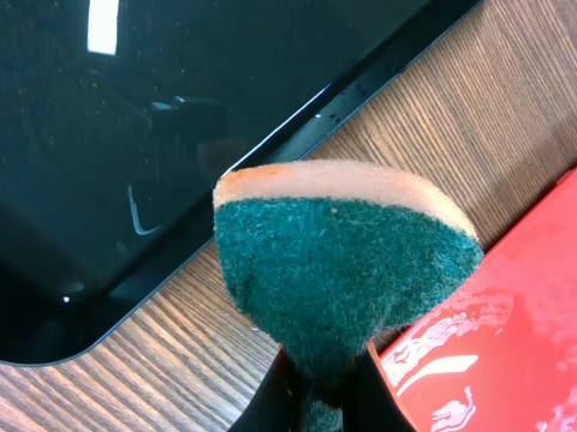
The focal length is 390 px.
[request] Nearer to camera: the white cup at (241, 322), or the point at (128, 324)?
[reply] There isn't a white cup in this view.
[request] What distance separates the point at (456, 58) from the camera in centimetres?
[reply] 19.5 cm or so.
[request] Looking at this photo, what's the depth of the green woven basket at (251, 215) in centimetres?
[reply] I don't see the green woven basket anywhere in the frame.
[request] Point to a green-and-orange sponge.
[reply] (338, 264)
